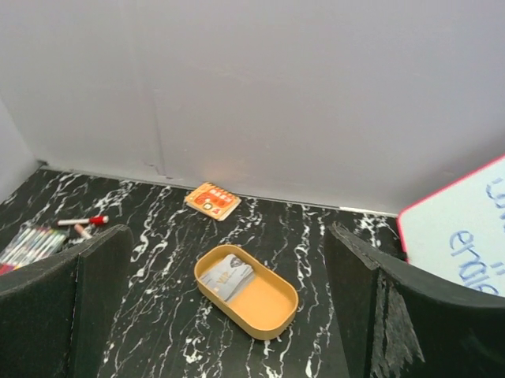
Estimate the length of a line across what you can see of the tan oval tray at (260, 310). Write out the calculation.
Real size ≈ 11.2 cm
Edge pixels: (225, 313), (265, 266)
Size in the image = √((265 - 225)² + (313 - 266)²) = 62 px
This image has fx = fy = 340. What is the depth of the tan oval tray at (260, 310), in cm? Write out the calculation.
Distance from the camera = focal length × real size / size in the image = 340 × 11.2 / 62 = 61.4 cm
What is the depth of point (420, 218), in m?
0.669
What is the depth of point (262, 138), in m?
0.736
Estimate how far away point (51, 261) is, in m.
0.099
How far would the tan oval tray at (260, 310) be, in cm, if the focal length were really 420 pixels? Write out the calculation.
Distance from the camera = focal length × real size / size in the image = 420 × 11.2 / 62 = 75.9 cm
